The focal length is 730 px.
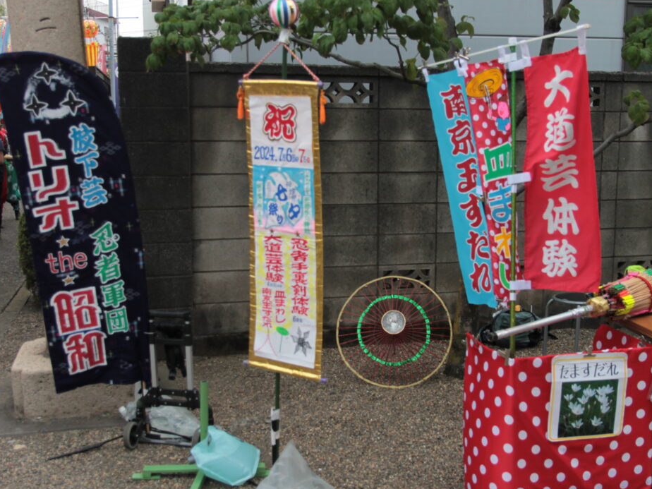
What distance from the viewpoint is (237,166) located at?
21.3ft

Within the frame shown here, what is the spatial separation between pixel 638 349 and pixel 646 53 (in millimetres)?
1999

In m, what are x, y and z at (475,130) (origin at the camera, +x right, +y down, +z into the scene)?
(0.85, -0.65, 4.18)

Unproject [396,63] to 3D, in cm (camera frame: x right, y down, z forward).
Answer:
(85, -216, 875)

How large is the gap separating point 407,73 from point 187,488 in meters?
3.34

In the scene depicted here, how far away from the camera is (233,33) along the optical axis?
503 centimetres

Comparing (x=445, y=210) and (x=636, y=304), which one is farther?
(x=445, y=210)

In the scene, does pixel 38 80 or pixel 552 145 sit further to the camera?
pixel 38 80

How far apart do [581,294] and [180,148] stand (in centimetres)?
420

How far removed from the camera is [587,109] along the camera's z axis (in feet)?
11.8

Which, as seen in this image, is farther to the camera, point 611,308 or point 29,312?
point 29,312

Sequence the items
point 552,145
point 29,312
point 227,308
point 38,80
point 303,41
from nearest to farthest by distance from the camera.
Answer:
point 552,145, point 38,80, point 303,41, point 227,308, point 29,312

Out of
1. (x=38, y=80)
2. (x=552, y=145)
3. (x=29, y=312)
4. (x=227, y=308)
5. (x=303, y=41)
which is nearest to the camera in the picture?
(x=552, y=145)

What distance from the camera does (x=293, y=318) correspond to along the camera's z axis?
4.08 meters

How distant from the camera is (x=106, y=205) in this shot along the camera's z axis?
4.68m

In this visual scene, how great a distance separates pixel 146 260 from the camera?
6.26 metres

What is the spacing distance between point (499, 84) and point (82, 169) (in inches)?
101

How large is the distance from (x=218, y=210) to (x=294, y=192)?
8.80 ft

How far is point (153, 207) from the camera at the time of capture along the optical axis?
6.23 meters

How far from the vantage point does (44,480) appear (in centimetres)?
441

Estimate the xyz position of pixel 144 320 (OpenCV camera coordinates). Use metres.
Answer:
(-1.21, 0.50, 4.89)

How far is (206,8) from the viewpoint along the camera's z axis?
535 cm

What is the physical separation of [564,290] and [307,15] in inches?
104
